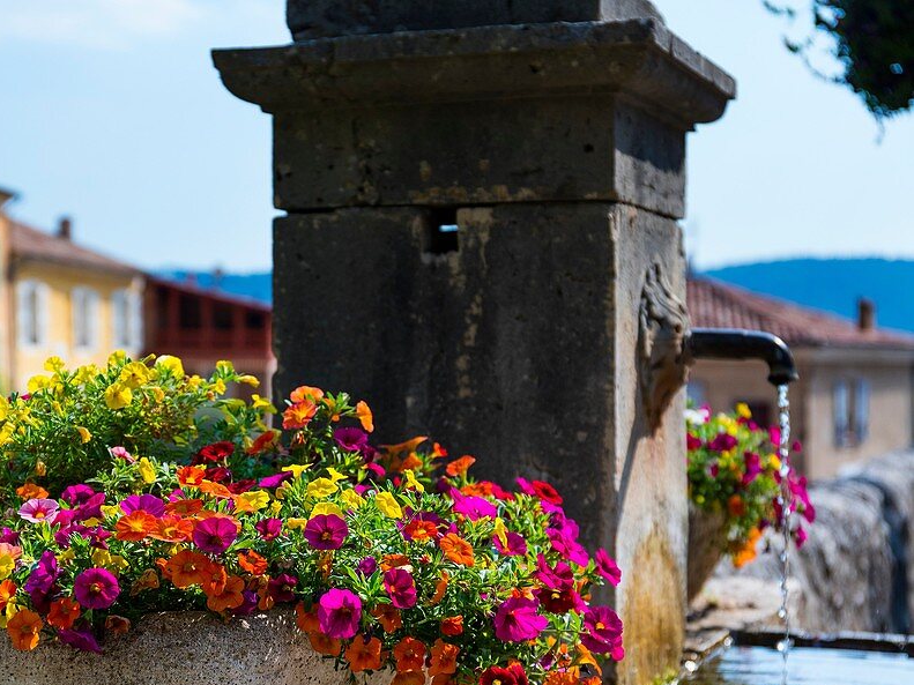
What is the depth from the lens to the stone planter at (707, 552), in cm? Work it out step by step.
Edges: (694, 504), (691, 600)
Actual size across the line of sight ≈ 31.0 cm
Apparent size = √((694 − 691)² + (600 − 504)²) = 96 px
Focal length ≈ 1690 px
Distance = focal length × actual size / apparent size = 1690 × 31.0 / 96 = 545.7 cm
